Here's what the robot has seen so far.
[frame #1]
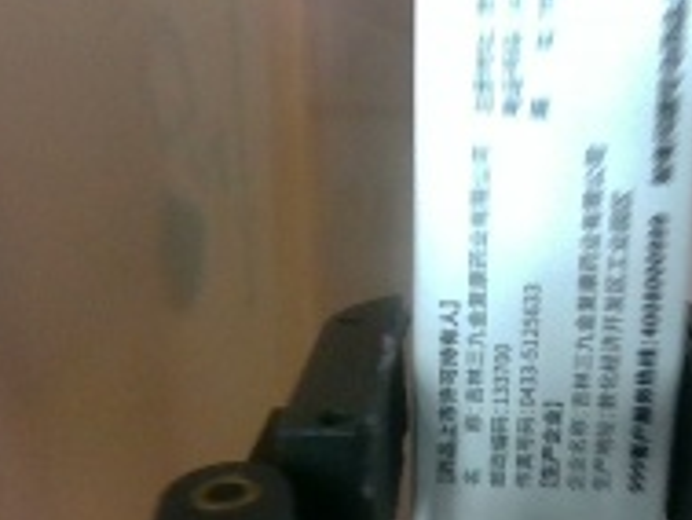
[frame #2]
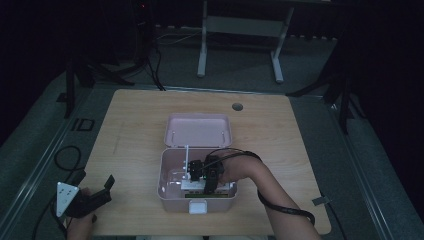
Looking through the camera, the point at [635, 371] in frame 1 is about 7.9 centimeters away.
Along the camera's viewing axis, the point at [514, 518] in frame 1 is 8.3 centimeters out.
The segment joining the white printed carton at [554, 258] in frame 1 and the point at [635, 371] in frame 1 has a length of 1.5 centimeters.
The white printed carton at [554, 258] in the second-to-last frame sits 7.8 centimeters from the camera.
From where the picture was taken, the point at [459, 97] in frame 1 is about 7.8 centimeters away.
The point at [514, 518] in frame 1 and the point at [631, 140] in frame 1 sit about 4.1 centimeters from each other.
